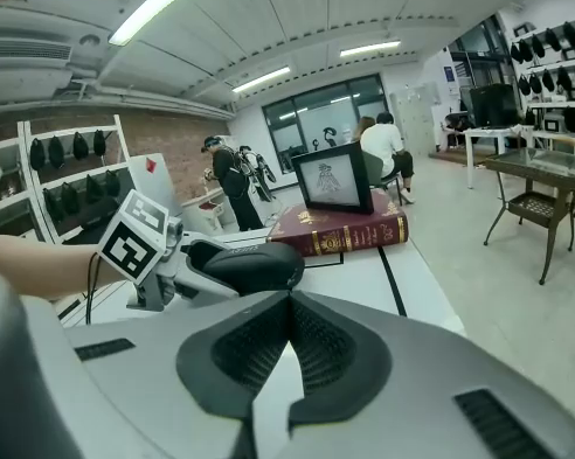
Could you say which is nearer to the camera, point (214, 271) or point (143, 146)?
point (214, 271)

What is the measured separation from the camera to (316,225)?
28.6 centimetres

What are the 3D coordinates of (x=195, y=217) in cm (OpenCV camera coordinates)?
(-145.2, -15.8, 263.1)

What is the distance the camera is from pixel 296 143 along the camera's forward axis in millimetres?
4501

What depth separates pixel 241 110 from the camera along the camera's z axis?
4297 millimetres

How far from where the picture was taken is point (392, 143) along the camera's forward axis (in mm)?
1588

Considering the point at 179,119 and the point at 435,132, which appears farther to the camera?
the point at 435,132

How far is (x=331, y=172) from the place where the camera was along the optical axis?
0.276 m

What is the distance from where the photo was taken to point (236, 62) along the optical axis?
234.6cm

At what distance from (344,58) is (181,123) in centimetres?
415.1

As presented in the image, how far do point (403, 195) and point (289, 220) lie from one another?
2168mm

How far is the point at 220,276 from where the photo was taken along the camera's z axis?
0.244m

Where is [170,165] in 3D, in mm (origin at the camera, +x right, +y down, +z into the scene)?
(-2139, -1098, 2726)

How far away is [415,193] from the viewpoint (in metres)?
2.130

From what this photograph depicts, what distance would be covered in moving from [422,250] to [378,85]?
489.8cm

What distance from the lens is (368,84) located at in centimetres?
358.5

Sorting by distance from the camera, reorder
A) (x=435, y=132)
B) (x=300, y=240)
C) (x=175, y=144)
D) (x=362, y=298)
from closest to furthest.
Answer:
1. (x=362, y=298)
2. (x=300, y=240)
3. (x=175, y=144)
4. (x=435, y=132)

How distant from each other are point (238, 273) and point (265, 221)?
8.977ft

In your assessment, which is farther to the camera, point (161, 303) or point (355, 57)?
point (355, 57)

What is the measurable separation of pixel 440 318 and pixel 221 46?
3494 millimetres

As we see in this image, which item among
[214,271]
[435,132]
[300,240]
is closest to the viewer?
[214,271]

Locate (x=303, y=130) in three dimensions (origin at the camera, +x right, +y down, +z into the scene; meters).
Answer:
(0.423, -2.719, 4.347)

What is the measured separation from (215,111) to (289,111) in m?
1.969
